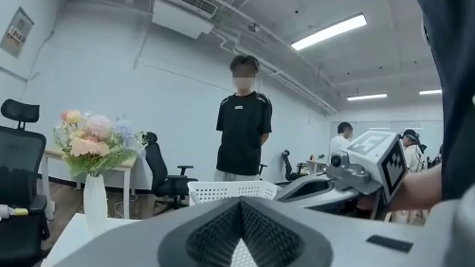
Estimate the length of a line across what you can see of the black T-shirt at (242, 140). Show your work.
True size ≈ 64.0 cm
Edges: (241, 174), (245, 96)
Apparent size = √((245 - 241)² + (174 - 96)²) = 78 px
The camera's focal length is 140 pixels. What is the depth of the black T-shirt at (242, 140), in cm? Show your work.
Distance from the camera = focal length · true size / apparent size = 140 · 64.0 / 78 = 114.9 cm
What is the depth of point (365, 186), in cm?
12.9
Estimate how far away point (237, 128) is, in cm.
112.4
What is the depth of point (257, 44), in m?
3.045
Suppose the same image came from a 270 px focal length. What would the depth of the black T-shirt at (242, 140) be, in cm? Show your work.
Distance from the camera = focal length · true size / apparent size = 270 · 64.0 / 78 = 221.5 cm
